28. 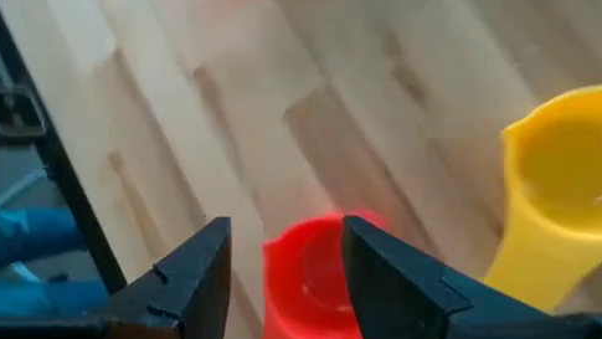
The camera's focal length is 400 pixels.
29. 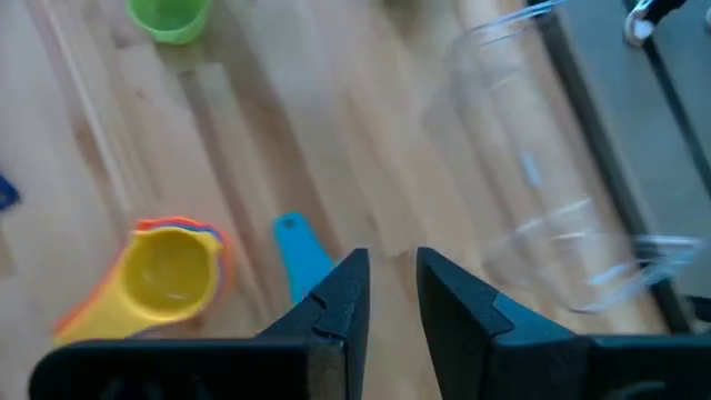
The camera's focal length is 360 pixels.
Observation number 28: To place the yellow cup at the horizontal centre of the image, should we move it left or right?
left
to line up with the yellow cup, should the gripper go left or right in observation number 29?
left
